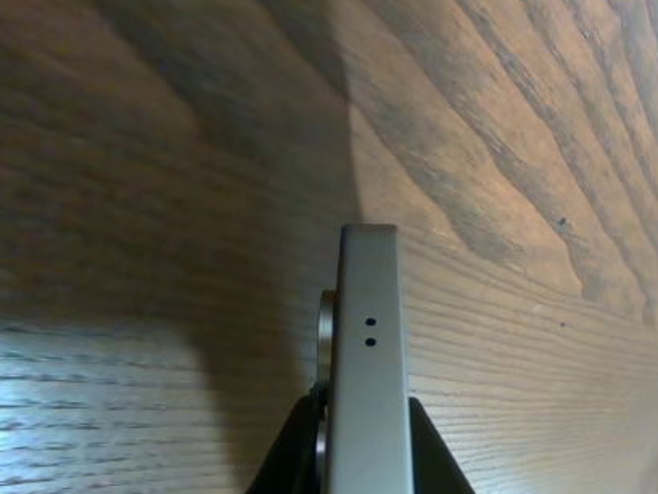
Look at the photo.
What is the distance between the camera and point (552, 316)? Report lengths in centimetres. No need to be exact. 18
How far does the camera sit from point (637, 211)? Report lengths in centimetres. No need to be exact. 19
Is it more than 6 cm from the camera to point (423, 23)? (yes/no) yes
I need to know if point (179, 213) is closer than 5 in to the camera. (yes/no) yes
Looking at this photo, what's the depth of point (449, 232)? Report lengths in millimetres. 124
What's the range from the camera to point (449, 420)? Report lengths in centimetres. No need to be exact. 17
